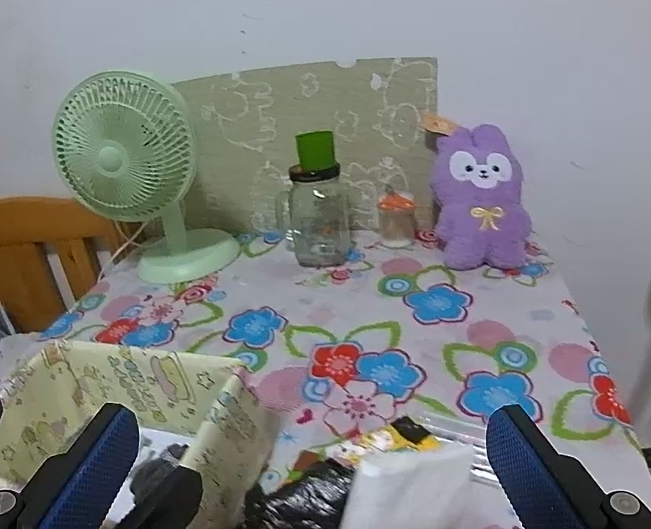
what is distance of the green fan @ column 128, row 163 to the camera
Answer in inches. 20.4 in
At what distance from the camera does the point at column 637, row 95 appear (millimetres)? 564 mm
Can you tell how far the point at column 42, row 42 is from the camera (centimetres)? 67.5 cm
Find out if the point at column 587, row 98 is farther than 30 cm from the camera yep
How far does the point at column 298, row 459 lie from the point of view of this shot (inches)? 12.2 in
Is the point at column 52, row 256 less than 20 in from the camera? nope
